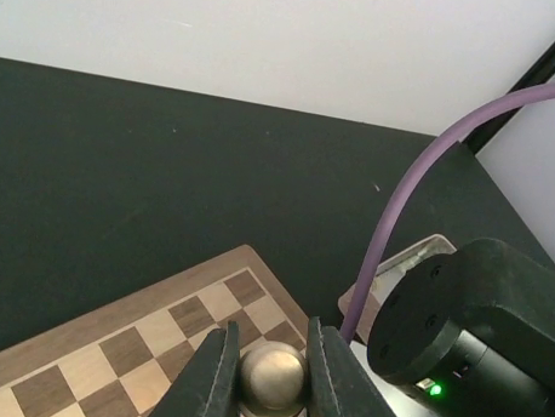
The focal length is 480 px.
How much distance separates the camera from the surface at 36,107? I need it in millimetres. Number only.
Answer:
506
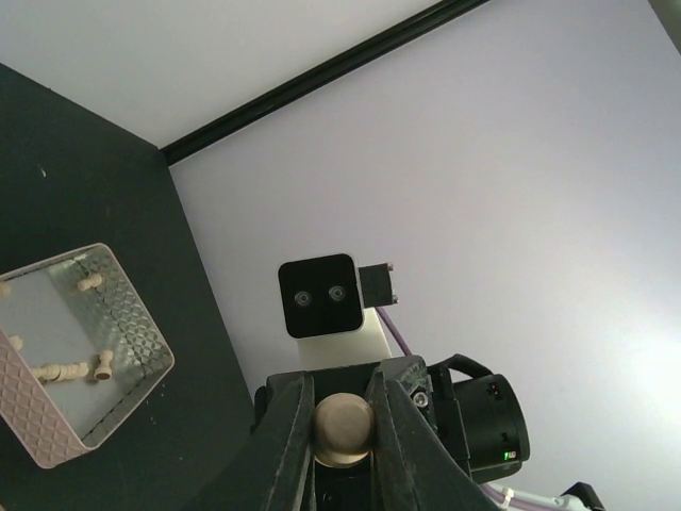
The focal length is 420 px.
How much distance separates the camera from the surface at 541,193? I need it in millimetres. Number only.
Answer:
751
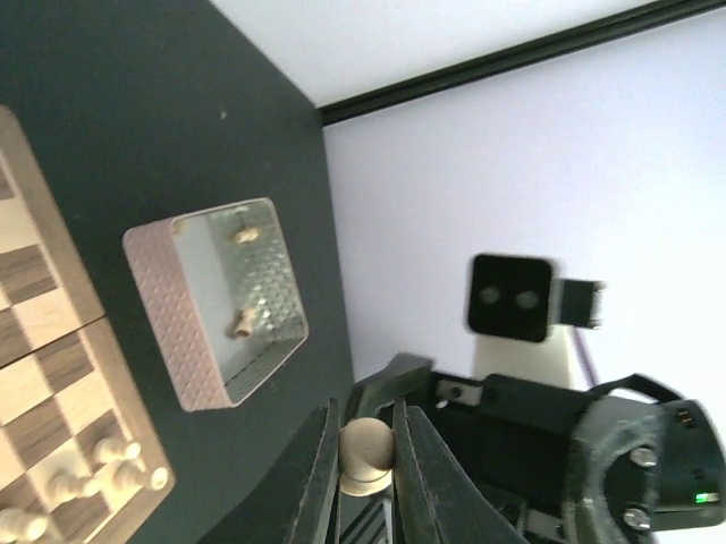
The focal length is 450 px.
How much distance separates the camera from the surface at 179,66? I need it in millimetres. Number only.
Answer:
470
